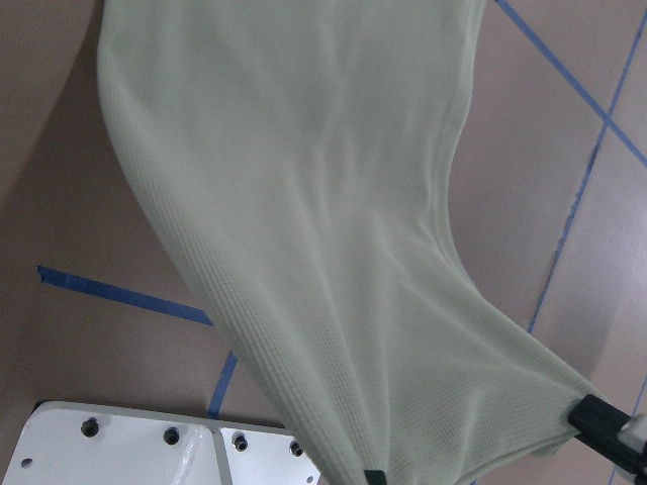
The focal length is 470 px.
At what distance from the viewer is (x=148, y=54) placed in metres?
0.270

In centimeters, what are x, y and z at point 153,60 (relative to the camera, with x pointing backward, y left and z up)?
(-27.1, 9.8, 10.7)

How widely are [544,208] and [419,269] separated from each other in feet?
0.774

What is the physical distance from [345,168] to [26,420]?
26.7cm

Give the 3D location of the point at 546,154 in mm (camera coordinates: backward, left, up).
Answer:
(-520, -246, 101)

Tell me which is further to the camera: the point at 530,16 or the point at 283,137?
the point at 530,16

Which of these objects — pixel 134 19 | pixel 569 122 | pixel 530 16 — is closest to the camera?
pixel 134 19

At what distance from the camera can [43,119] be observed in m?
0.262

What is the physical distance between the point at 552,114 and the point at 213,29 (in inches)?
15.49

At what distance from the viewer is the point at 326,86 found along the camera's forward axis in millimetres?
336

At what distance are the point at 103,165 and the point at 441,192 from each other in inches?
10.63

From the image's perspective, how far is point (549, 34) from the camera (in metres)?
0.492

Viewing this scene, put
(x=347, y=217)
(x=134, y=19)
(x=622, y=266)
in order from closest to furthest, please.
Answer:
(x=134, y=19), (x=347, y=217), (x=622, y=266)

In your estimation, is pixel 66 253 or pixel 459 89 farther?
pixel 459 89

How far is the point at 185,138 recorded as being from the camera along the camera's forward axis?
0.281 meters

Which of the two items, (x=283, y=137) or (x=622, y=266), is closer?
(x=283, y=137)

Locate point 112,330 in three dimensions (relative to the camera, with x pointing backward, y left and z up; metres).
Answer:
(-0.301, 0.135, -0.055)

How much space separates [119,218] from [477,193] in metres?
0.329

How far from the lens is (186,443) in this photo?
326 millimetres

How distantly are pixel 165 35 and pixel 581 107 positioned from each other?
47.6 cm

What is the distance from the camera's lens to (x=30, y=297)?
274 mm

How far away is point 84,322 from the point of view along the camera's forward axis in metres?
0.292

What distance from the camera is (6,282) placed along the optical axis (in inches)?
10.49
